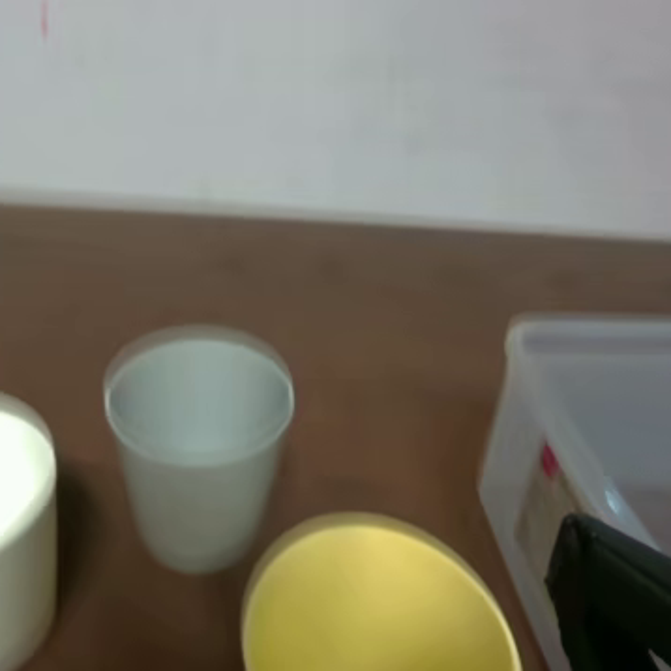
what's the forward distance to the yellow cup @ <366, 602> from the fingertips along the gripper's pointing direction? 0.073 metres
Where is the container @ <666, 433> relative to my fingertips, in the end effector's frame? 0.208 metres to the right / 0.104 metres down / 0.178 metres forward
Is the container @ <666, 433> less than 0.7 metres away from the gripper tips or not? yes
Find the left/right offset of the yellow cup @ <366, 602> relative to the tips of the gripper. 0.040 metres to the right
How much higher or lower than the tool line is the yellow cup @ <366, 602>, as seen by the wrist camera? 0.098 metres down
